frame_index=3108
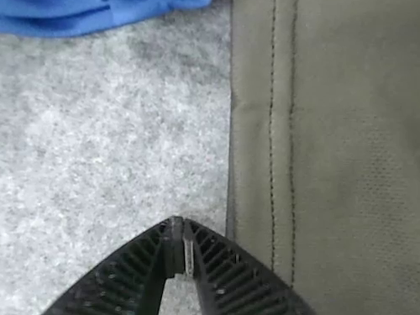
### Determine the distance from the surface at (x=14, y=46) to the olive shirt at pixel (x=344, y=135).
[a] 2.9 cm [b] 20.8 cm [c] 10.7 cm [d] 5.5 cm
c

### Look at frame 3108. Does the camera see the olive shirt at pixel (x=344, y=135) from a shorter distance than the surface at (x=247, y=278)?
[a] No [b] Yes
a

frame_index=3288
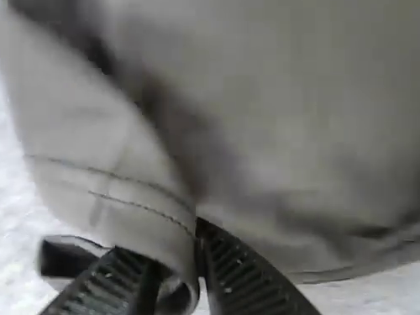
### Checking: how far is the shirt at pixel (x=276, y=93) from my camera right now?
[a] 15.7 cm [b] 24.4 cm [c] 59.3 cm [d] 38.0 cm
a

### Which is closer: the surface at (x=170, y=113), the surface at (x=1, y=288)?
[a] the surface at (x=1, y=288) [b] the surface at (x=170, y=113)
b

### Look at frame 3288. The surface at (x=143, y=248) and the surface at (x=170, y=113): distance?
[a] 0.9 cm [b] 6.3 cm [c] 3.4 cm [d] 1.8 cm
b

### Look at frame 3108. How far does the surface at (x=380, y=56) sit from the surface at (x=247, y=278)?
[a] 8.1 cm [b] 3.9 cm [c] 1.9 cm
a

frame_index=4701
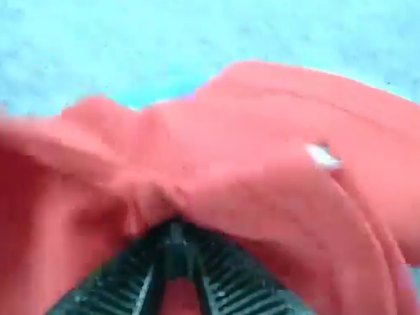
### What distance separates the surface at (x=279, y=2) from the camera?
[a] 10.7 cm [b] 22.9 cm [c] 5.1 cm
b

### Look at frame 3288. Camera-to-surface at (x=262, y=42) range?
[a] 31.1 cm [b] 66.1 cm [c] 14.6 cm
c

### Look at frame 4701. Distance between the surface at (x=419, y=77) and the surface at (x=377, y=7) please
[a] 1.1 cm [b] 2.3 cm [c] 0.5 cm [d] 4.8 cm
d

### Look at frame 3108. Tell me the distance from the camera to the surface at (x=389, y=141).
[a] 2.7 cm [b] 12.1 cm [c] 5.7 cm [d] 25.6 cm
b

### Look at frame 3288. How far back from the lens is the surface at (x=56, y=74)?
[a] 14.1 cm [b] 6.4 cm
a

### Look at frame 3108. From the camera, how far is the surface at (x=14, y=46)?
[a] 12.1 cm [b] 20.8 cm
a

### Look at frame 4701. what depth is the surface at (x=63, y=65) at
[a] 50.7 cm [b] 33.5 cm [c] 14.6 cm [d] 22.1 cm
d

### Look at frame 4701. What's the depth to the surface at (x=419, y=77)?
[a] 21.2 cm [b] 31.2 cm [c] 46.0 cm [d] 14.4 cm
a

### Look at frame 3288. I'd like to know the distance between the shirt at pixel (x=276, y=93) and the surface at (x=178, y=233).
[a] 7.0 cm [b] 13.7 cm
a

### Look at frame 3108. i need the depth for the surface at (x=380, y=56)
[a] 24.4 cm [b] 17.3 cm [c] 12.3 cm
c

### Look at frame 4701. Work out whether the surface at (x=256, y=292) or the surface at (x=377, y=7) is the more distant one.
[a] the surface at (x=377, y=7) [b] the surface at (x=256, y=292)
a

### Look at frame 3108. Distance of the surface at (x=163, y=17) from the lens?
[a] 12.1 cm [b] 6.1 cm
a

